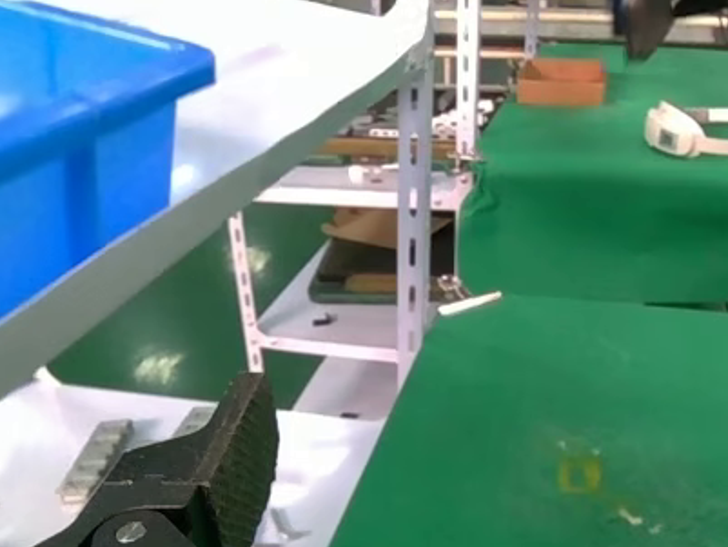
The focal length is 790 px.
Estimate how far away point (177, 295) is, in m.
2.462
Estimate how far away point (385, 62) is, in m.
0.553
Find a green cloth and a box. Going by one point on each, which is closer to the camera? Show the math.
Green cloth: at (550, 378), depth ≈ 70.5 cm
Box: at (556, 80), depth ≈ 162.1 cm
Depths: 70.5 < 162.1
Closer: green cloth
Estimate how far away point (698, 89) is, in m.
1.669
